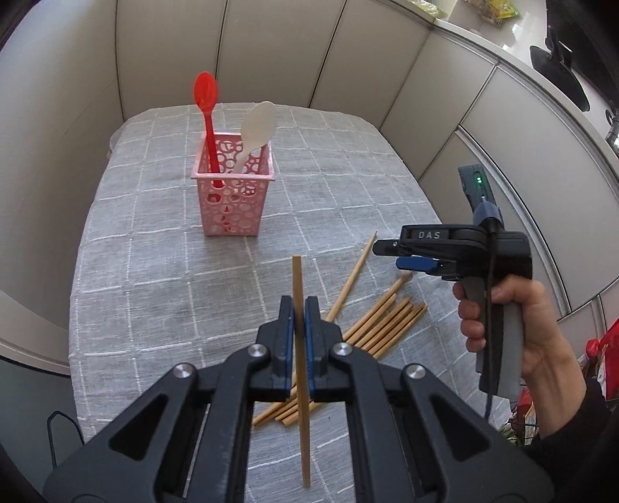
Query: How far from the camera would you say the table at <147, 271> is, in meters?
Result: 0.201 m
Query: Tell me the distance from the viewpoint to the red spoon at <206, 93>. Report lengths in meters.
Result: 0.183 m
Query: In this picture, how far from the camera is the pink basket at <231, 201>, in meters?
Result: 0.212 m
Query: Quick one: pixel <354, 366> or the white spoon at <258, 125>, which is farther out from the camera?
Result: The white spoon at <258, 125>
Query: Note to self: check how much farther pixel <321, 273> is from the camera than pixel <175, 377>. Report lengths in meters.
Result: 0.200 m
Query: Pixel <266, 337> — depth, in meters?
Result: 0.087 m
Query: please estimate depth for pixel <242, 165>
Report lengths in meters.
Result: 0.218 m
